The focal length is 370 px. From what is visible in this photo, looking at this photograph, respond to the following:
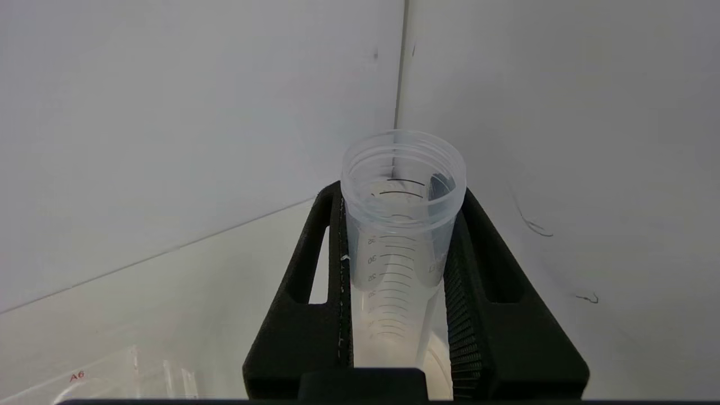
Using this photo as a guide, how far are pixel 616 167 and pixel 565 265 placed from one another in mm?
58

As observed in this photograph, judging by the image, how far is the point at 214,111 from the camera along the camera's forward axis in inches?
8.31

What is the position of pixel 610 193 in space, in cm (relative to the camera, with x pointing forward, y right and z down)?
(13.2, 9.0, -0.5)

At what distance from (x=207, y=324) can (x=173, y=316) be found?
0.026 metres

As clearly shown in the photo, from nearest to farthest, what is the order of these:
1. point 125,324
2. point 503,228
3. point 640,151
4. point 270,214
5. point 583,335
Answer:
point 640,151 → point 583,335 → point 503,228 → point 125,324 → point 270,214

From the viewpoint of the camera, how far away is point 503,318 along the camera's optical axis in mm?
105

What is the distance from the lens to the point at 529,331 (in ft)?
0.330

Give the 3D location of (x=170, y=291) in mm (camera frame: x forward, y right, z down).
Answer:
(269, -142, 62)

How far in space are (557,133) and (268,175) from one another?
194 mm

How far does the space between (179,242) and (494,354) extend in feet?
0.848

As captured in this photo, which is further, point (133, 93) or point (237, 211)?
point (237, 211)

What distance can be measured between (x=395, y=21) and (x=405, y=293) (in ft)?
0.531

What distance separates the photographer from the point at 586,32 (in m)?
0.119

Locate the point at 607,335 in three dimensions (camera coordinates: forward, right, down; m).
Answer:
(0.158, 0.106, 0.056)

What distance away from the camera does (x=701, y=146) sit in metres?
0.100

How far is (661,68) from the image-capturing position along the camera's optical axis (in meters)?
0.103

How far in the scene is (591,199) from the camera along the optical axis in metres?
0.141

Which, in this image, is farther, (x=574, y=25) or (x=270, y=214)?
(x=270, y=214)

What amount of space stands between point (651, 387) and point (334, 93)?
0.725ft

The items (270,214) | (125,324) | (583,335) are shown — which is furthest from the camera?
(270,214)

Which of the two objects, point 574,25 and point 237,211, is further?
point 237,211

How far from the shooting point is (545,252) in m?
0.176

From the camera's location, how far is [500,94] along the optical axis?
16.7 centimetres
